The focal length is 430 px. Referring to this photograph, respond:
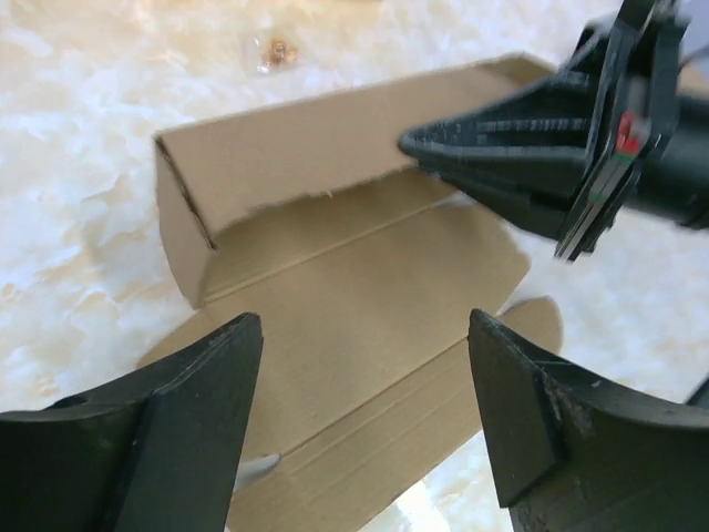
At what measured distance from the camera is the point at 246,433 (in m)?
0.21

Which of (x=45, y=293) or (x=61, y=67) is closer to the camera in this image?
(x=45, y=293)

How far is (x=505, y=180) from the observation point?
0.18m

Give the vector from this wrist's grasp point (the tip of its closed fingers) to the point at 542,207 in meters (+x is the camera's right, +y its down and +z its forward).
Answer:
(0.077, -0.044, 0.036)

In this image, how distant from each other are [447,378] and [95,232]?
0.698 ft

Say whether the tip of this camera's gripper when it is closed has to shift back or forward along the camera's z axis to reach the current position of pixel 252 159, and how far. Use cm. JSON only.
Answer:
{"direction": "forward", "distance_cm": 2.4}

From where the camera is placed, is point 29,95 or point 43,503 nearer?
point 43,503

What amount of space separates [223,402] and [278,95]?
0.24 m

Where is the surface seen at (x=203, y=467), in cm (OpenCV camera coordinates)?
(-3.5, 4.5, 9.7)

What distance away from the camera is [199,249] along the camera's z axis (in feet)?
0.55

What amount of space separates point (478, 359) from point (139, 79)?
10.42 inches

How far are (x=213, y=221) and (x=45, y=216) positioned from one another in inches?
5.12

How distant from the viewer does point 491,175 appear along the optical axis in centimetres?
18.3

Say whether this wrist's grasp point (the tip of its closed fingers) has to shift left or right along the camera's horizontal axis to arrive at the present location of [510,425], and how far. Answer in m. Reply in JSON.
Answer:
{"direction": "right", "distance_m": 0.035}

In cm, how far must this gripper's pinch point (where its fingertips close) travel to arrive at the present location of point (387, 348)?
11.0

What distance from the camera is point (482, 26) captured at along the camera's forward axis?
1.293 ft

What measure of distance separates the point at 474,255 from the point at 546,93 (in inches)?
5.24

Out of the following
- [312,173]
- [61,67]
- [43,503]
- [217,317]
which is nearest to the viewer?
[43,503]

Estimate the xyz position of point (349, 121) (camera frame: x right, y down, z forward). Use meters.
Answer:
(-0.005, -0.066, 0.196)

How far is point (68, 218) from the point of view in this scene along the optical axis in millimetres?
227

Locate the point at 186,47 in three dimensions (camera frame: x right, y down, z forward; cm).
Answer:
(-11.6, -14.7, 28.8)

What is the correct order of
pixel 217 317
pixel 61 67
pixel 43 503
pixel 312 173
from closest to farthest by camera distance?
pixel 43 503 → pixel 312 173 → pixel 217 317 → pixel 61 67

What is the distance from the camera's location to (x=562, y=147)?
0.17 meters

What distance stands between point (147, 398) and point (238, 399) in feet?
0.16

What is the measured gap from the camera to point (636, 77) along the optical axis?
0.517 ft

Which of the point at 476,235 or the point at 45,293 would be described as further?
the point at 476,235

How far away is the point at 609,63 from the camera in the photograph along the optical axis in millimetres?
168
